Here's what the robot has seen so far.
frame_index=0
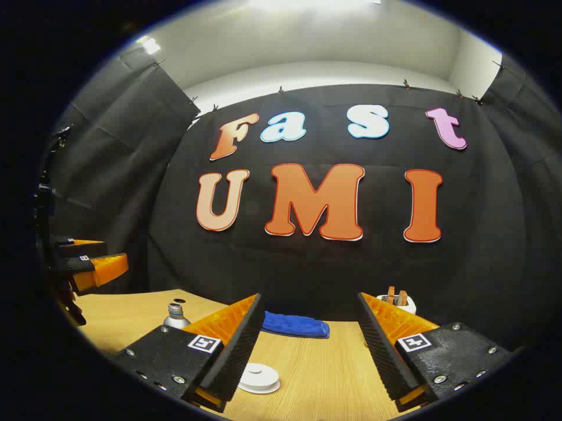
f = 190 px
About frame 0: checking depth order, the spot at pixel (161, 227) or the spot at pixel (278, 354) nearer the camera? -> the spot at pixel (278, 354)
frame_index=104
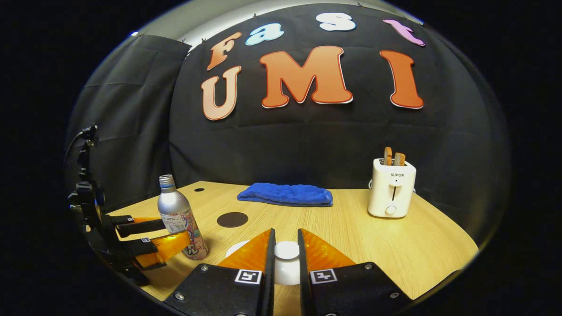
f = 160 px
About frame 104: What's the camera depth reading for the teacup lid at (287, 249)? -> 11.1 centimetres
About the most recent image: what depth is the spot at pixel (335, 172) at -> 57.9 centimetres
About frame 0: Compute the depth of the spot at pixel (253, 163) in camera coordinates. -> 86.1 centimetres
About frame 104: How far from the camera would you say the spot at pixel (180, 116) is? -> 87.7 centimetres
